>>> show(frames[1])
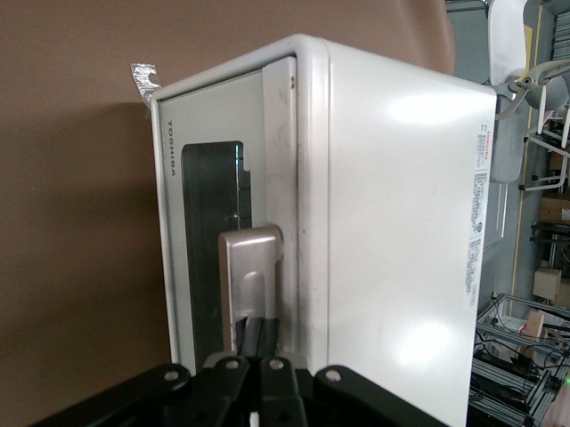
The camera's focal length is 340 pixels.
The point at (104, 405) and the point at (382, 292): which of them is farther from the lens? point at (382, 292)
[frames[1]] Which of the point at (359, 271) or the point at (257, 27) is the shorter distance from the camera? point at (359, 271)
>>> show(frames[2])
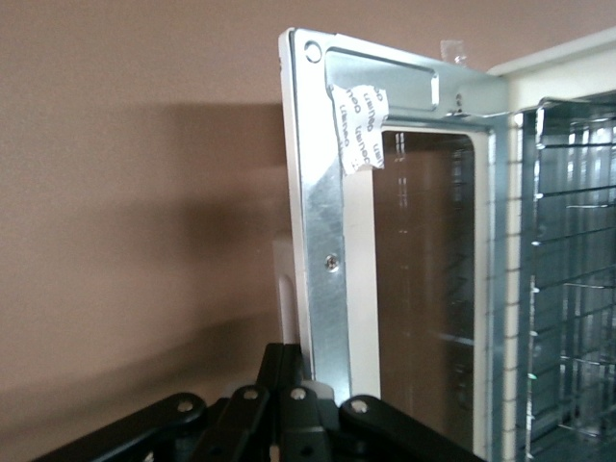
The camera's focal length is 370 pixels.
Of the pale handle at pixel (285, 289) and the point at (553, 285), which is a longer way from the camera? point at (553, 285)
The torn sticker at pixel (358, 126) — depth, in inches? 5.5
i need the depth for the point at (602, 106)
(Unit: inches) 7.8
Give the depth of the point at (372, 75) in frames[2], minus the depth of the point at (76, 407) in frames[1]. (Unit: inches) 2.3
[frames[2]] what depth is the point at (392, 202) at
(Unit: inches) 9.6
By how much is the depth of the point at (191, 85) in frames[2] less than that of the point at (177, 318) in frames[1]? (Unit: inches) 4.6
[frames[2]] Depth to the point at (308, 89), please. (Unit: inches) 5.0
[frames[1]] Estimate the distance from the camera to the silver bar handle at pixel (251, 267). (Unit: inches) 6.0
